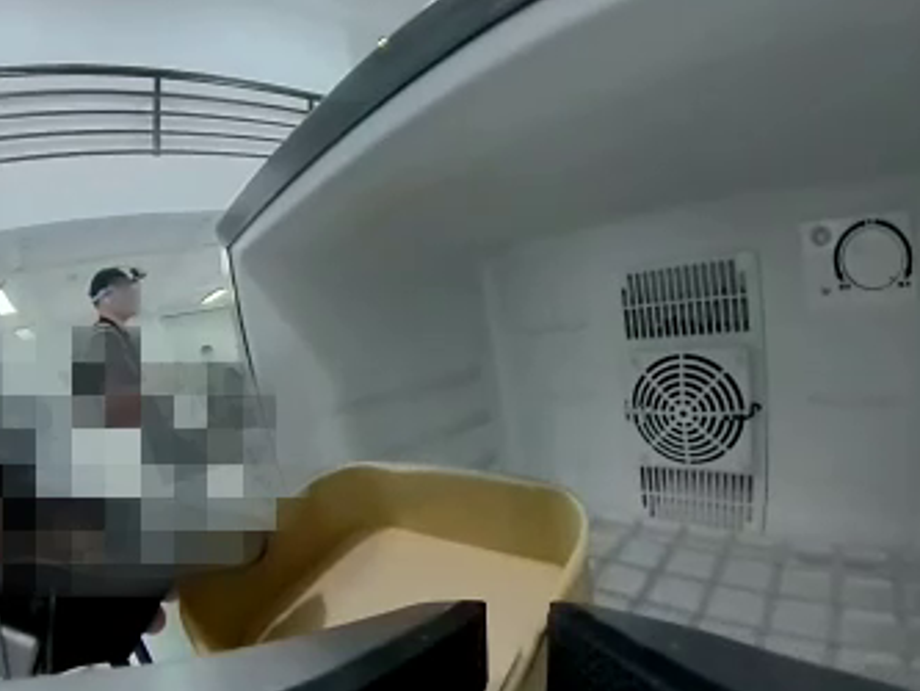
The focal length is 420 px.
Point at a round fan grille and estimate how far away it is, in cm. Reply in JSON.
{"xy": [686, 407], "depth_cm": 27.1}
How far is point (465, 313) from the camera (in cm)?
35.0
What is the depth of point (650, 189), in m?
0.236
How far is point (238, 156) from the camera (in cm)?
295.3
